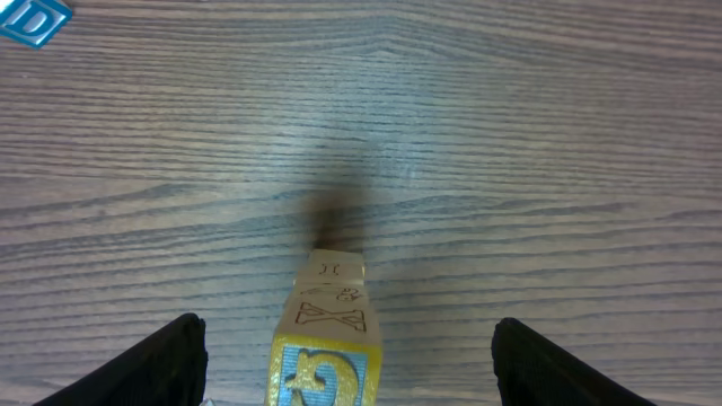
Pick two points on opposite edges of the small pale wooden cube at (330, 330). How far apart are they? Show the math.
Real size ~ 2.8 cm
Edges: (278, 326), (379, 335)
Apparent size = sqrt((379 - 278)**2 + (335 - 326)**2) = 101 px
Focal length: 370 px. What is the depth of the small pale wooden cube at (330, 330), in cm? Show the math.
Depth = focal length * real size / apparent size = 370 * 2.8 / 101 = 10.3 cm
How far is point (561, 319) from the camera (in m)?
0.224
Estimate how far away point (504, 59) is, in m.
0.213
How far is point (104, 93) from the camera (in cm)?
20.7
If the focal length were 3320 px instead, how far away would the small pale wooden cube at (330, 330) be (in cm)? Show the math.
Depth = focal length * real size / apparent size = 3320 * 2.8 / 101 = 92.0 cm
